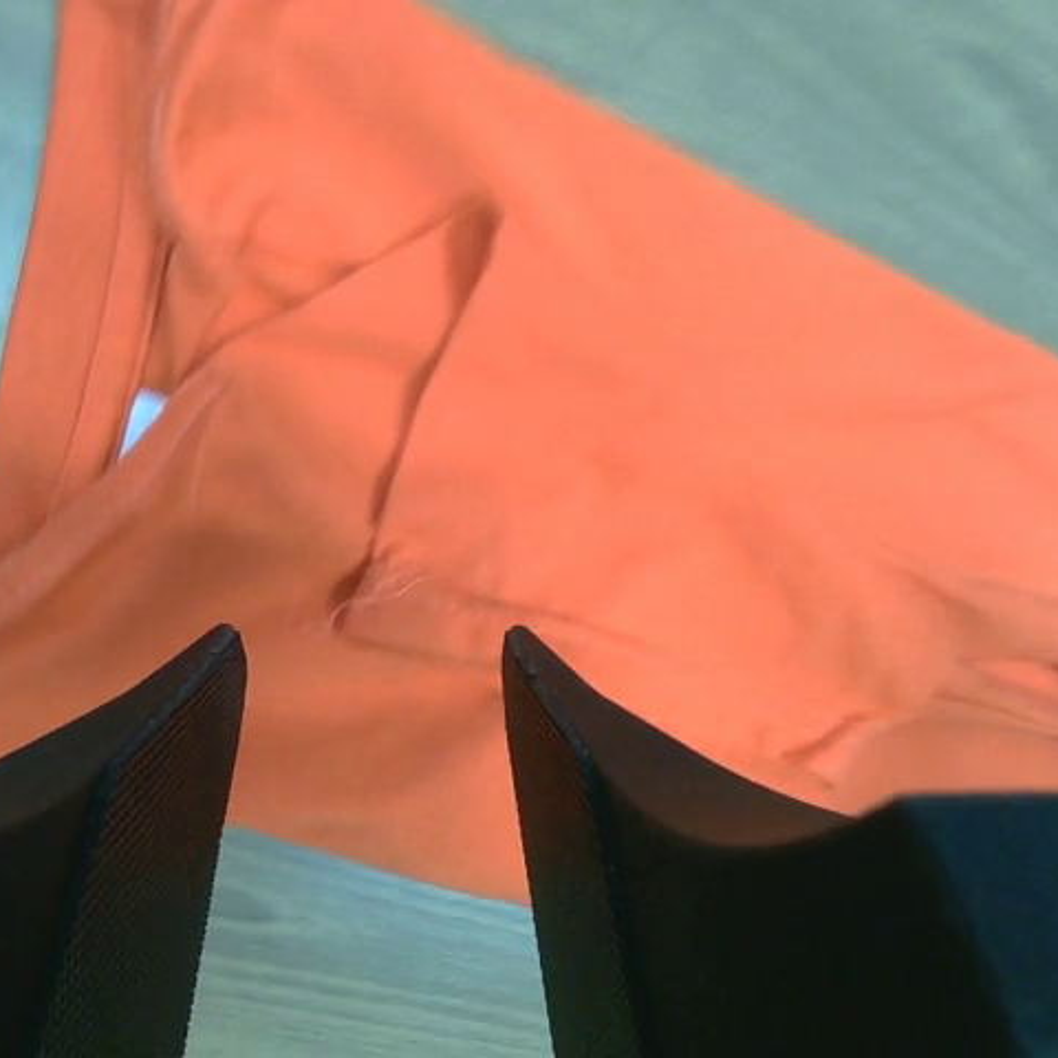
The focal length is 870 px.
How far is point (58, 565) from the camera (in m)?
0.186
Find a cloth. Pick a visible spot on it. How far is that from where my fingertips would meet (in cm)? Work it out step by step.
Where the fingertips would meet: pixel (367, 648), depth ≈ 14.9 cm
Cloth: pixel (499, 369), depth ≈ 21.7 cm
Forward = object depth − fingertip depth = 21.7 − 14.9 = 6.8 cm
Right of the fingertips ≈ 3.0 cm
Down from the fingertips ≈ -6.2 cm
Straight-line distance = √(forward² + right² + down²) = √(6.8² + 3.0² + (-6.2)²) = 9.7 cm
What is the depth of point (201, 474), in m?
0.196
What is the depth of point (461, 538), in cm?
21.7
